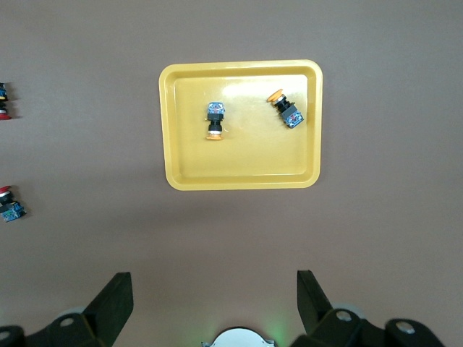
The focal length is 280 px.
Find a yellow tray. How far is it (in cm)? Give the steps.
Pixel: (261, 155)
Edges: (162, 127), (320, 123)
Span in pixels = sqrt((320 - 162)**2 + (127 - 123)**2) = 158 px
Actual span ~ 33.1 cm
Distance = focal length * actual span / span in pixels = 280 * 33.1 / 158 = 58.7 cm
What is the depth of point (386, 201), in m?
0.63
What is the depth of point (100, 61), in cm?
59.1
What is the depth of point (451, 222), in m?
0.63
